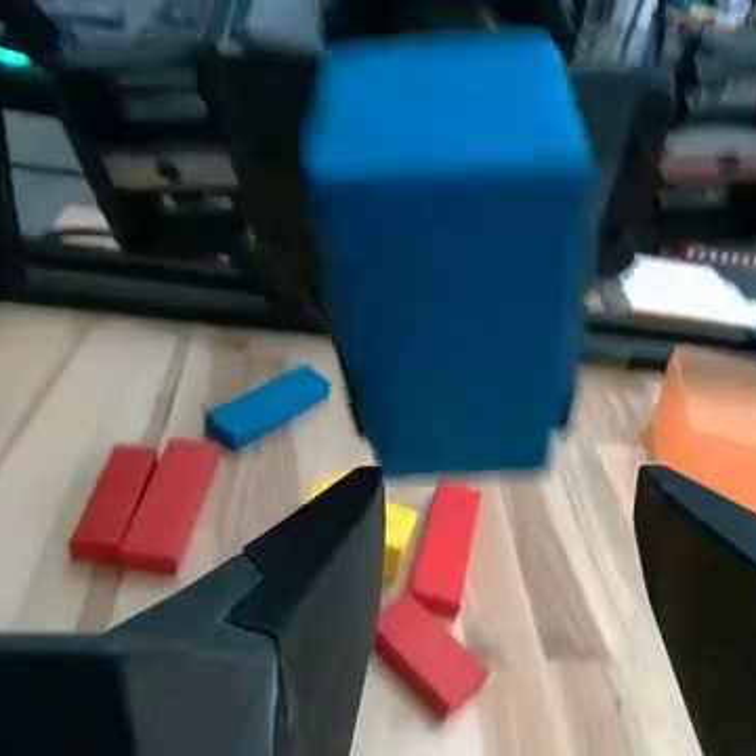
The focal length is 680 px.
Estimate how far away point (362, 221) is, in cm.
7.5
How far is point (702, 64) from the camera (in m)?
0.15
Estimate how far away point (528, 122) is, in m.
0.07
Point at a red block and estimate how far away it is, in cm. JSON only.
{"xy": [421, 649], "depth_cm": 33.6}
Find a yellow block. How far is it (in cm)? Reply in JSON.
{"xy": [402, 515], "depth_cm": 38.8}
